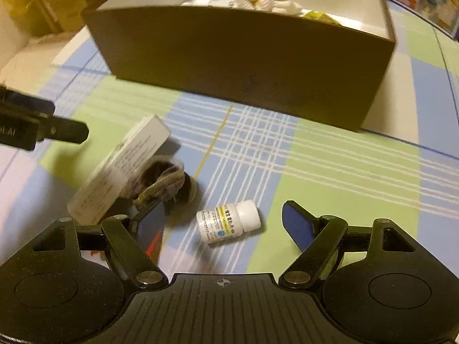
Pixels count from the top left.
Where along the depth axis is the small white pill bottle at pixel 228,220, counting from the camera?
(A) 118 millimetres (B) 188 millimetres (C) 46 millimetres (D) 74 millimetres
(B)
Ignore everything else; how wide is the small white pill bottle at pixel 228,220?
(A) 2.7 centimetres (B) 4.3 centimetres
(A)
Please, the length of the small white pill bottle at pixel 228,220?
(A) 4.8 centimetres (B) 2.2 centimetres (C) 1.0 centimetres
(A)
